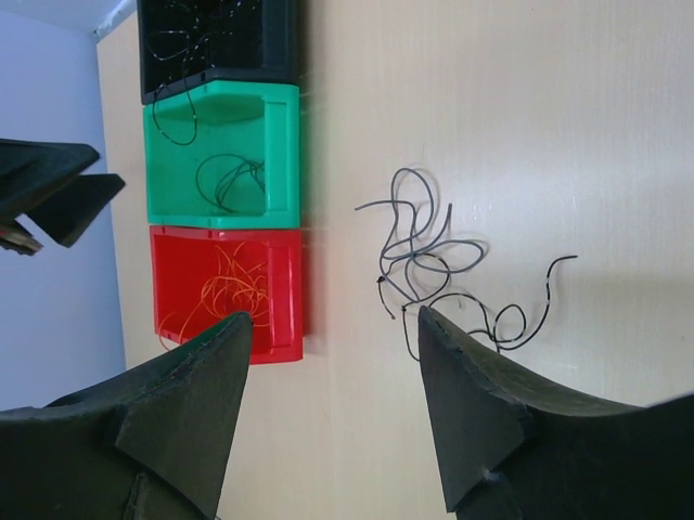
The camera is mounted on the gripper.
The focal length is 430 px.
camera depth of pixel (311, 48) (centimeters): 37.7
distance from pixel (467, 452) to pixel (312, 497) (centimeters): 40.6
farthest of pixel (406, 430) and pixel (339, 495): pixel (339, 495)
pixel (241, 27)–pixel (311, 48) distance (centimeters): 10.9
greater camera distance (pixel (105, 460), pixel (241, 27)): pixel (241, 27)
